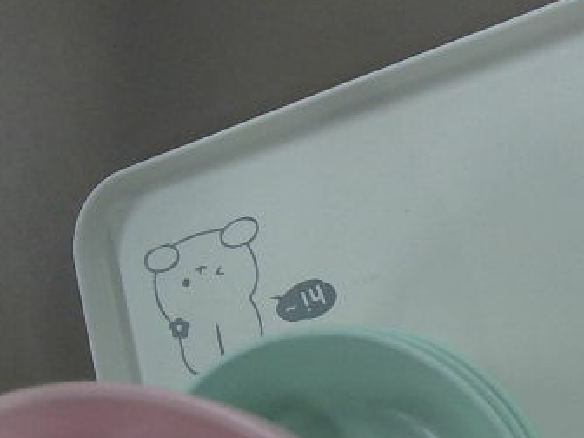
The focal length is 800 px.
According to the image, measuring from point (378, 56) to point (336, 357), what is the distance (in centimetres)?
14.2

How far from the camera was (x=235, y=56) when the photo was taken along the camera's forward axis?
37.5cm

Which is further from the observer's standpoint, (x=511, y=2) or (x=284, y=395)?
(x=511, y=2)

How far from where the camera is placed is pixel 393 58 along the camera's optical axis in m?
0.34

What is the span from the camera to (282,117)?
353mm

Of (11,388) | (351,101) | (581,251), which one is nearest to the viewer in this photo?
(581,251)

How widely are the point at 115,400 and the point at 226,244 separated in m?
0.17

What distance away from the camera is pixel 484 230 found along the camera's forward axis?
311 mm

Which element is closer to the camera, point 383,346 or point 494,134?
point 383,346

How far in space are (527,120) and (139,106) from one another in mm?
183

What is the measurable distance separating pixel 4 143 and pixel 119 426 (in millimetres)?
262

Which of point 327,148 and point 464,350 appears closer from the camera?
point 464,350

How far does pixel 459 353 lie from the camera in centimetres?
30.7

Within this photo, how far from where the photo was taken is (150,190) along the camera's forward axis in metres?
0.38

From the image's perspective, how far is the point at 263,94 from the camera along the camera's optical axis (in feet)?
1.20

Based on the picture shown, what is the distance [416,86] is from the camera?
0.33 meters

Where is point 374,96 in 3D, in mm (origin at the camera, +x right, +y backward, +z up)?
(35, -339, 51)

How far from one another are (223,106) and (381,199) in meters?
0.09

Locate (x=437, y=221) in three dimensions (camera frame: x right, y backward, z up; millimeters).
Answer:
(58, -320, -1)

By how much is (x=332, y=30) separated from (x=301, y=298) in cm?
11.6

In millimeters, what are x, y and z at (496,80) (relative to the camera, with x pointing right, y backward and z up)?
(81, -317, 55)

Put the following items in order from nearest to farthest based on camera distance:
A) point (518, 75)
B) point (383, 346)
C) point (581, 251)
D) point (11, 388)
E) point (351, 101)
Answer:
1. point (383, 346)
2. point (581, 251)
3. point (518, 75)
4. point (351, 101)
5. point (11, 388)

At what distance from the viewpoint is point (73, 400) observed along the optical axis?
0.660ft
